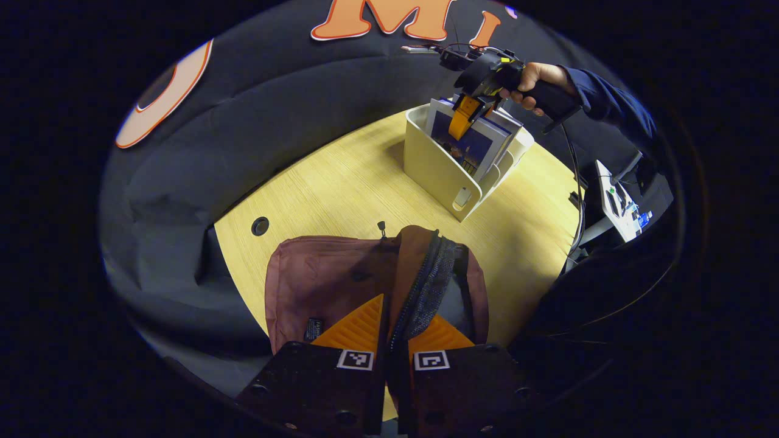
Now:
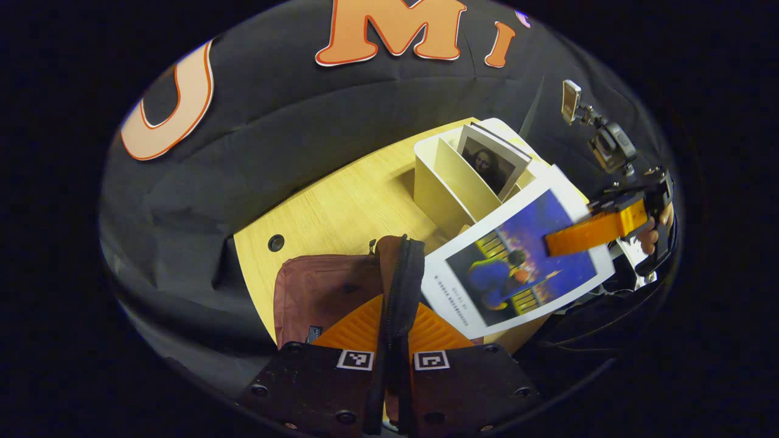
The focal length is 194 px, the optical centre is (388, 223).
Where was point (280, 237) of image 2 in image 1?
[264, 220]
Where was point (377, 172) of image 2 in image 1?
[363, 147]
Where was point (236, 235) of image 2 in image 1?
[217, 223]
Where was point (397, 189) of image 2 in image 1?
[386, 162]
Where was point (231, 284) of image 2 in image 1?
[216, 278]
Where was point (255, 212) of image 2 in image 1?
[236, 196]
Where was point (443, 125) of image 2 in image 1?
[427, 103]
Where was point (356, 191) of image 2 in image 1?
[343, 167]
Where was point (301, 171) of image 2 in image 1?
[285, 148]
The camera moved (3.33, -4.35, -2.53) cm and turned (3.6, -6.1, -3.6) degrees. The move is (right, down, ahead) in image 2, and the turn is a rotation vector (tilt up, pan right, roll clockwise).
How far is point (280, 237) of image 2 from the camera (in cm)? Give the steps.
Match in image 1: (264, 220)
Lens distortion: too large to triangulate
Depth by eye ~ 48.0 cm
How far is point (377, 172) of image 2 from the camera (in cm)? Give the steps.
Match in image 1: (363, 147)
Lens distortion: too large to triangulate
Depth by eye ~ 57.8 cm
